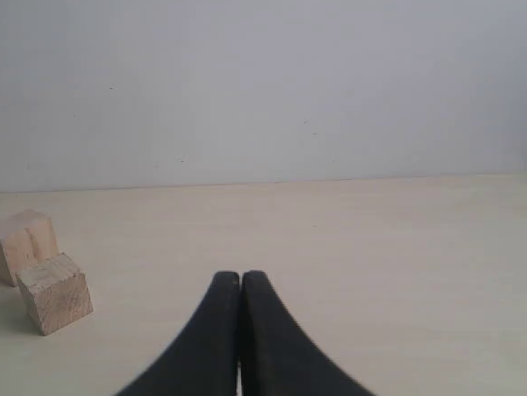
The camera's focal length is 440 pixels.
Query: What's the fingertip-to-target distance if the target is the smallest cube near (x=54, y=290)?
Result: about 347 millimetres
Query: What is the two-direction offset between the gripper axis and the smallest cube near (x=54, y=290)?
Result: left by 167 millimetres, then down by 169 millimetres
